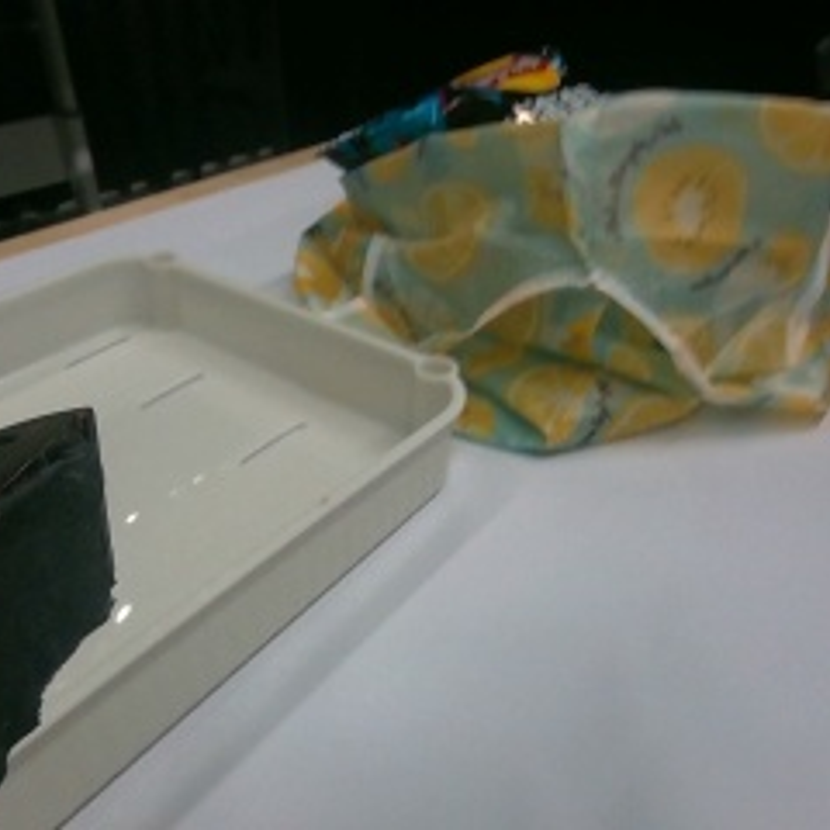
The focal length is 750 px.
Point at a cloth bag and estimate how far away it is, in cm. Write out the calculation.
Pixel: (589, 250)
Opposite edges: (563, 122), (606, 441)
Apparent span = √((606 − 563)² + (441 − 122)²) = 322 px
Real span ≈ 12.7 cm
Depth = focal length × real span / apparent span = 750 × 12.7 / 322 = 29.6 cm
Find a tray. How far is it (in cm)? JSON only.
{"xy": [274, 420], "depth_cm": 32.0}
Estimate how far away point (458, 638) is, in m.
0.231
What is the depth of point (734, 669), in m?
0.223
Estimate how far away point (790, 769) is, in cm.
19.7
